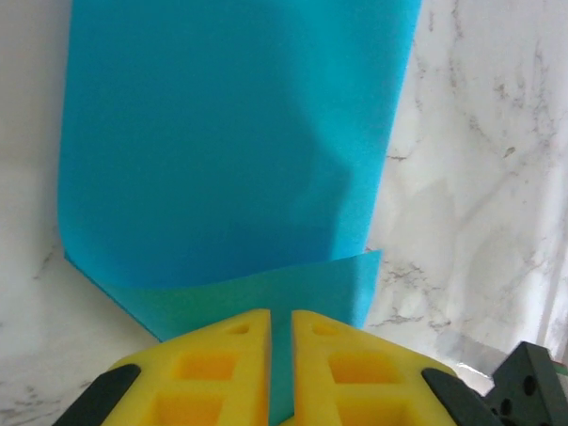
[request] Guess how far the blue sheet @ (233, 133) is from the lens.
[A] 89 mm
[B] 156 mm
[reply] [A]
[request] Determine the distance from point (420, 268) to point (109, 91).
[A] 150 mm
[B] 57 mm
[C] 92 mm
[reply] [A]
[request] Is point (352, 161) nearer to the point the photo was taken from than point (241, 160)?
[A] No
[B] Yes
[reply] [A]
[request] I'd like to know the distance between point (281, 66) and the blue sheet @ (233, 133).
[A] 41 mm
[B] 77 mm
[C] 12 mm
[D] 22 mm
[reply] [D]
